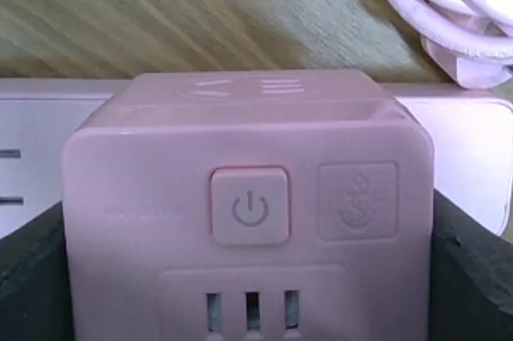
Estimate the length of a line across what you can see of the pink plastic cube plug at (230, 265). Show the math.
Real size ≈ 5.7 cm
Endpoints: (70, 270), (429, 259)
Size in pixels = √((429 − 70)² + (270 − 259)²) = 359 px
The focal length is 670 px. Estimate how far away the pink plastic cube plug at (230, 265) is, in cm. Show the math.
Distance from the camera = focal length × real size / size in pixels = 670 × 5.7 / 359 = 10.6 cm
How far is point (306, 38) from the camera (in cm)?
19.7
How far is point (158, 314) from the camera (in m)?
0.108
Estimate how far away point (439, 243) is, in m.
0.106
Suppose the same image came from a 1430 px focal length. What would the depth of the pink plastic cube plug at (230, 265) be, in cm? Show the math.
Distance from the camera = focal length × real size / size in pixels = 1430 × 5.7 / 359 = 22.7 cm
